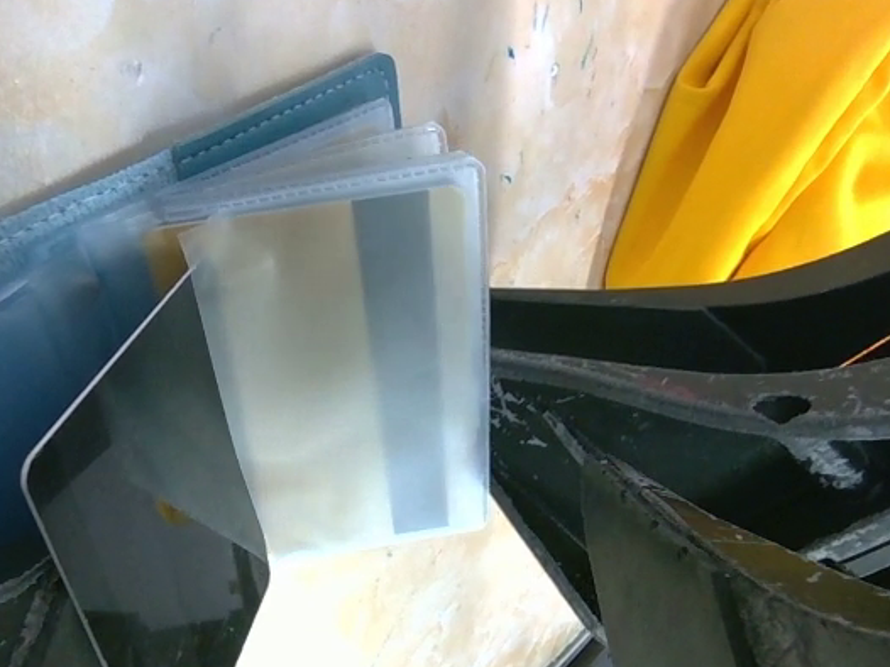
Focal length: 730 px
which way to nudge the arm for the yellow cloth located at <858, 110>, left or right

Right

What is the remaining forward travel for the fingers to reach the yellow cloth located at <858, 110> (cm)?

About 15.2 centimeters

